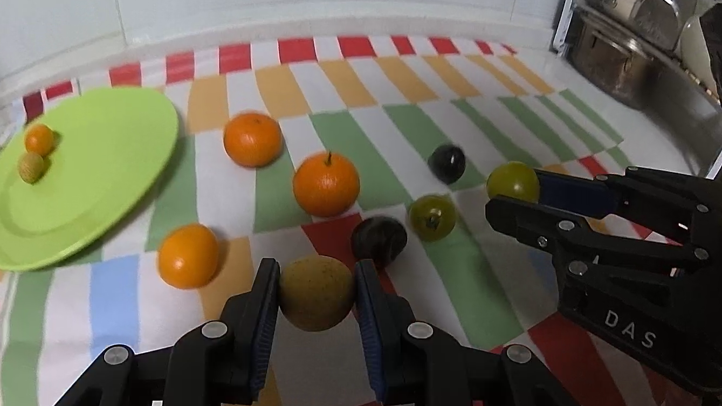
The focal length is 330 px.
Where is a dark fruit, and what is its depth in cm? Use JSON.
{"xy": [378, 240], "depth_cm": 16.5}
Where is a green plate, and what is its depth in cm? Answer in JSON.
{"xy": [115, 136], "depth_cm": 25.4}
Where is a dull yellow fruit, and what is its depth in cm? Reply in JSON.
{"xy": [318, 289], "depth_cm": 10.6}
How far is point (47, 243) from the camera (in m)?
0.162
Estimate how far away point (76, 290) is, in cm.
15.6
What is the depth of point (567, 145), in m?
0.271
